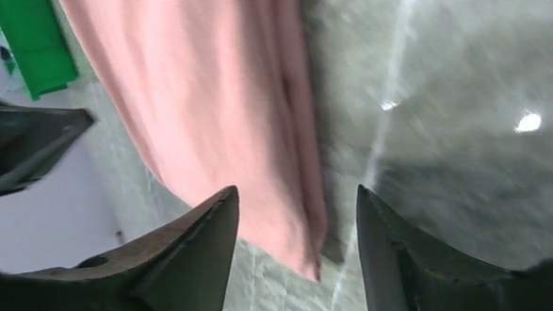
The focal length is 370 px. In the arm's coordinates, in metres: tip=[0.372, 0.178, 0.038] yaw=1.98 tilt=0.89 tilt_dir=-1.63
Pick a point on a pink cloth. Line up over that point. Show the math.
Pink cloth: at (183, 14)
Spot straight below the gripper: (339, 173)
Gap right in the image: about -0.052 m
Gap up in the image: about 0.065 m
Image right, in the arm's axes = (cos(yaw), sin(yaw)) = (cos(1.98), sin(1.98)) = (-0.398, 0.917)
Image up, in the arm's axes = (-sin(yaw), cos(yaw)) = (-0.917, -0.398)
Move = gap right * image right + gap up * image up = -0.052 * (-0.398, 0.917) + 0.065 * (-0.917, -0.398) = (-0.039, -0.074) m
New position = tip + move = (0.372, 0.178) + (-0.039, -0.074) = (0.333, 0.104) m
Length of the move = sqrt((-0.039)^2 + (-0.074)^2) = 0.084 m
Lined up before moving (within 0.02 m)? 0.084 >= 0.02, so no
